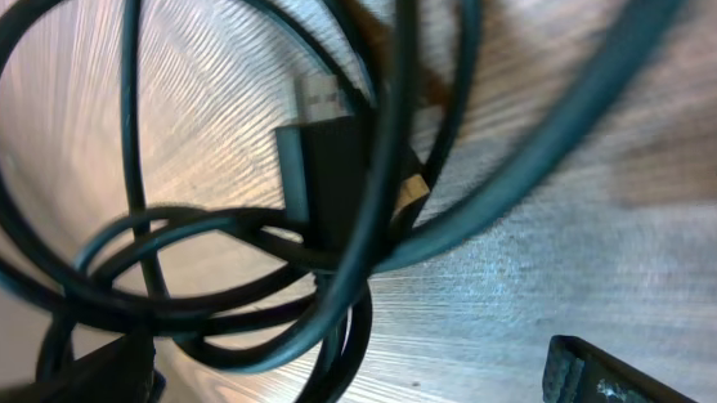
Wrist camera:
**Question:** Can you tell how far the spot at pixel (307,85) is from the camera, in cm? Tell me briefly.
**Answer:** The depth of the spot at pixel (307,85) is 8.9 cm.

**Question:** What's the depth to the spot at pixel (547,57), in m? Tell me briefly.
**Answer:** The spot at pixel (547,57) appears at a camera distance of 0.096 m.

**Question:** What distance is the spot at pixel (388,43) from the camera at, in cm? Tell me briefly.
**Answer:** From where the picture was taken, the spot at pixel (388,43) is about 11.9 cm away.

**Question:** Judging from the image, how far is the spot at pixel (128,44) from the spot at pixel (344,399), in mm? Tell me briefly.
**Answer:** Straight-line distance, the spot at pixel (128,44) to the spot at pixel (344,399): 257 mm.

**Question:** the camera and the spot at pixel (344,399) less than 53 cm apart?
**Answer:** yes

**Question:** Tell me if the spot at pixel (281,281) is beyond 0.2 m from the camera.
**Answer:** no

